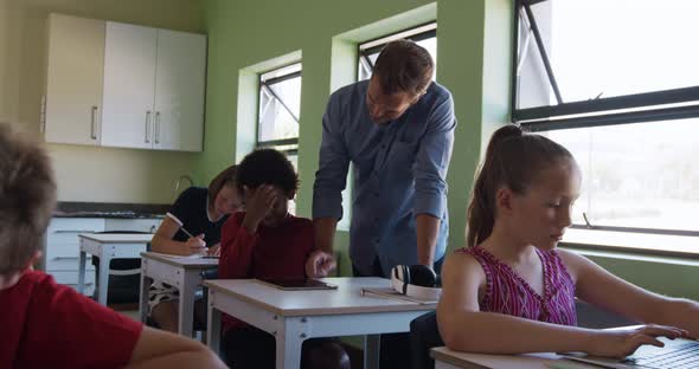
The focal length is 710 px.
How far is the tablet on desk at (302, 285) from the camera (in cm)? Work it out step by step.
Opposite edges: (257, 279), (337, 287)
True span ≈ 24.1 cm
Span in the image = √((337 − 257)² + (287 − 279)²) = 80 px
Depth = focal length × true span / span in the image = 710 × 24.1 / 80 = 213.9 cm
